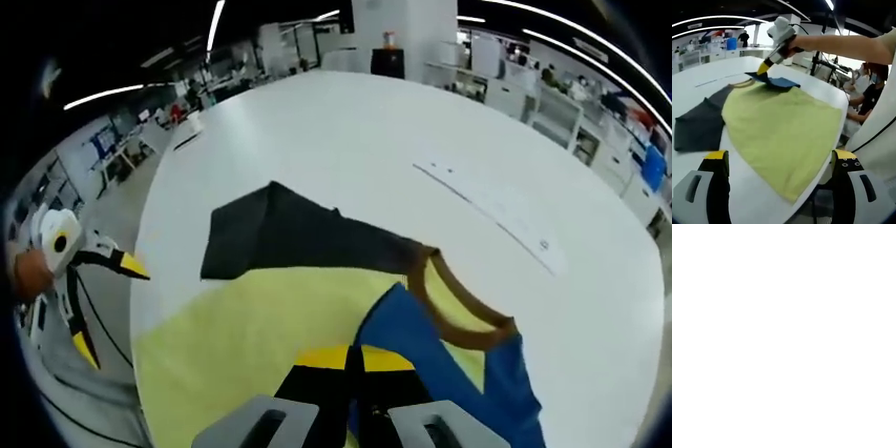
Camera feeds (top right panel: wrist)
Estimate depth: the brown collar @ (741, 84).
0.394m

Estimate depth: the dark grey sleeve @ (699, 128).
0.178m

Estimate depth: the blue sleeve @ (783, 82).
0.457m

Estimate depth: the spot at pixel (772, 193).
0.125m

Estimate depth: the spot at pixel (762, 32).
4.350m

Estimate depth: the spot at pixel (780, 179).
0.148m

